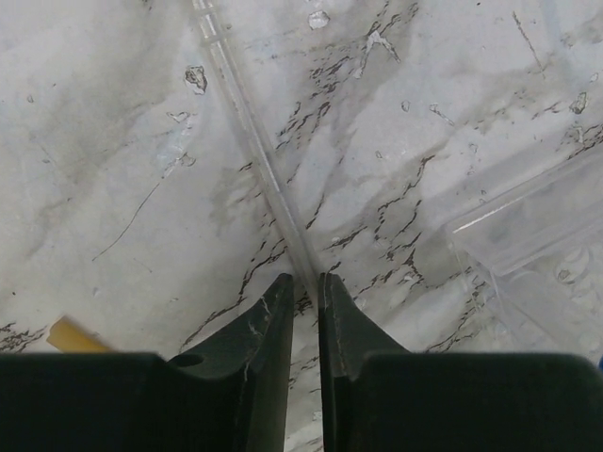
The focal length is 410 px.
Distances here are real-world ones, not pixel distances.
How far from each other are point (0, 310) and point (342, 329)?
0.122 m

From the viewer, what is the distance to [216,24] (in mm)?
122

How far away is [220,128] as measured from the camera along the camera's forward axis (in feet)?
0.434

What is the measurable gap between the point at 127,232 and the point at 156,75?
5.1cm

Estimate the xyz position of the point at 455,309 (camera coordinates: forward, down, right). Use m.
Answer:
(0.169, 0.035, 0.066)

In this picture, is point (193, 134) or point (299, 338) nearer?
point (193, 134)

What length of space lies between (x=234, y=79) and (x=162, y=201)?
46 millimetres

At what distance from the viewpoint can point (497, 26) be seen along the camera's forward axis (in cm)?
13.3

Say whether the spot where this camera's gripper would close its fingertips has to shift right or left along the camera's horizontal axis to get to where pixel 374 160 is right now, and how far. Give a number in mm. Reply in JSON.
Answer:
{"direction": "right", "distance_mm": 23}

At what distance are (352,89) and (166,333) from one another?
110 millimetres

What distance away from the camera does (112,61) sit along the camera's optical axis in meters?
0.122

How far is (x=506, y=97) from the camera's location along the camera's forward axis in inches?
5.56

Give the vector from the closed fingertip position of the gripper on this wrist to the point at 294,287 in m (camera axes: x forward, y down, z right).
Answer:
(0.006, 0.003, -0.005)

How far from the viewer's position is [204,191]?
13.8cm

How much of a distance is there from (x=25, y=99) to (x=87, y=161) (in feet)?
0.074

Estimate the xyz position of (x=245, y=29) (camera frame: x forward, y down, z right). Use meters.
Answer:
(0.124, -0.059, -0.017)

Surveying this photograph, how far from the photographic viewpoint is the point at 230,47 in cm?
12.5

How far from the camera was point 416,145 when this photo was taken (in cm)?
14.3

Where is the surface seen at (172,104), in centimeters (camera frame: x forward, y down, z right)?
(12.8, -3.7, -3.9)

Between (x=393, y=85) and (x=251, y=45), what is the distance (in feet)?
0.156

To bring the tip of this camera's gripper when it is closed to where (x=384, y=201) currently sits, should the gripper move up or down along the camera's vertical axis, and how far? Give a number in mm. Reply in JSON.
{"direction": "up", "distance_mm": 29}

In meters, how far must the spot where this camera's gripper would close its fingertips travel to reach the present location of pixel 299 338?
0.029

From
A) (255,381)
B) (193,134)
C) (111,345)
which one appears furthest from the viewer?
(111,345)

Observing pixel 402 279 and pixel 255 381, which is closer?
pixel 255 381

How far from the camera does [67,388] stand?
1.30 inches

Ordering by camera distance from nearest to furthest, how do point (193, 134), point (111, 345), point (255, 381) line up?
point (255, 381), point (193, 134), point (111, 345)

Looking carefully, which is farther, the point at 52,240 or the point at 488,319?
the point at 488,319
